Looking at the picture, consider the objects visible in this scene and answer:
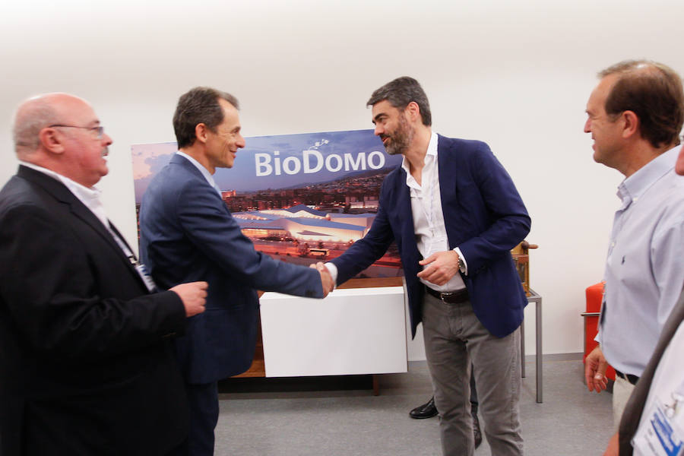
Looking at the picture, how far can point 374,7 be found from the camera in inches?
147

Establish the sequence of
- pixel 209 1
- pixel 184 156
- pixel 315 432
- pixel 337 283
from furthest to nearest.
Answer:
pixel 209 1, pixel 315 432, pixel 337 283, pixel 184 156

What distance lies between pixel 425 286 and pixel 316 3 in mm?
2681

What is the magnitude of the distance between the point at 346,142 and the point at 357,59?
2.21 ft

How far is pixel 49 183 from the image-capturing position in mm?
1306

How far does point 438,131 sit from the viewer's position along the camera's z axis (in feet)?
12.5

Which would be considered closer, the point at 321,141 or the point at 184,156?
the point at 184,156

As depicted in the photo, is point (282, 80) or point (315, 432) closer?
point (315, 432)

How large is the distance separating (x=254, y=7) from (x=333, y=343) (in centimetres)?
272

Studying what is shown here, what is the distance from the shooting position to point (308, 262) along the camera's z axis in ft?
13.0

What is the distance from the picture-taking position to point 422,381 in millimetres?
3760

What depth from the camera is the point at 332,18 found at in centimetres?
376

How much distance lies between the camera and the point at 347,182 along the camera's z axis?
3.88m

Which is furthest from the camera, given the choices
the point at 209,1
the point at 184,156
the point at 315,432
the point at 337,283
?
the point at 209,1

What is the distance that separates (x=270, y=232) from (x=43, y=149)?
2630 mm

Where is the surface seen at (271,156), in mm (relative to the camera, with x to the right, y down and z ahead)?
(-586, -592, 3889)

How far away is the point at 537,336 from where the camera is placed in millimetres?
3283

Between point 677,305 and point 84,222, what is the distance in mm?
1436

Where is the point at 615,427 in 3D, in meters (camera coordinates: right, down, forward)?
(0.83, 0.60, 1.41)

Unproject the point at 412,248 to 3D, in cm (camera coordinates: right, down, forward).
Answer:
(31, 9, 209)

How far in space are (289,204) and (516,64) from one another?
2170mm

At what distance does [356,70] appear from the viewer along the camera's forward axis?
381 cm

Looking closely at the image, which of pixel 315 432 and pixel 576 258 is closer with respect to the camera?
pixel 315 432
